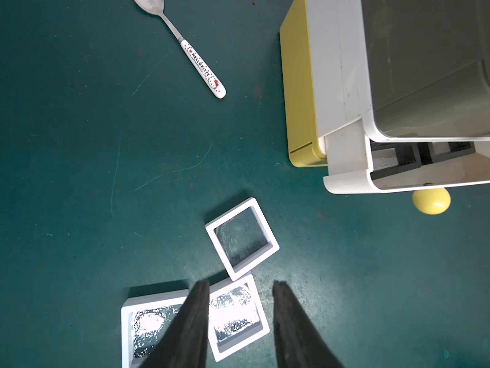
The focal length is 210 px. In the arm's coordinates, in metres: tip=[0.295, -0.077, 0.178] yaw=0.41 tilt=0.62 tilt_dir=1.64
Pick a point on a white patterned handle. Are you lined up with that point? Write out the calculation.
White patterned handle: pixel (213, 83)
Spot straight below the gripper: (214, 240)
Error right in the picture ≈ -0.002 m
Error up in the picture ≈ 0.181 m
Picture right, in the arm's axes = (cos(yaw), sin(yaw)) = (cos(0.41), sin(0.41)) = (0.917, 0.399)
Picture up, in the arm's axes = (-sin(yaw), cos(yaw)) = (-0.399, 0.917)
Move = error right * picture right + error up * picture up = -0.002 * (0.917, 0.399) + 0.181 * (-0.399, 0.917) = (-0.074, 0.165) m
Goal = tip + move = (0.295, -0.077) + (-0.074, 0.165) = (0.221, 0.088) m
Length of the move = sqrt((-0.074)^2 + 0.165^2) = 0.181 m
Lined up (within 0.02 m)? 0.181 >= 0.02, so no
